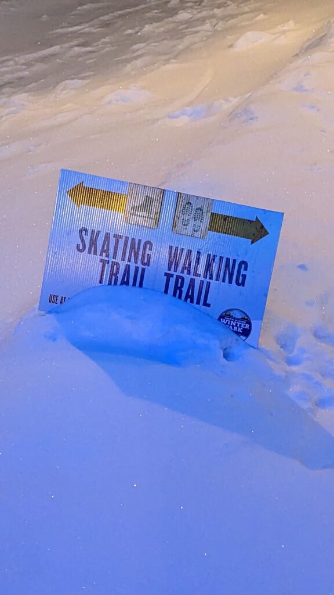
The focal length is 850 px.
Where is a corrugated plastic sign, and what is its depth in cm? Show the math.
Pixel: (162, 248)
Edges: (53, 225), (271, 269)
Apparent size = √((271 − 53)² + (269 − 225)²) = 222 px
True size ≈ 60.0 cm
Depth = focal length × true size ÷ apparent size = 850 × 60.0 ÷ 222 = 229.7 cm
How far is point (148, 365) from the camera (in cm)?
219.9
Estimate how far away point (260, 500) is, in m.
1.962
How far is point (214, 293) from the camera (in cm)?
231.4
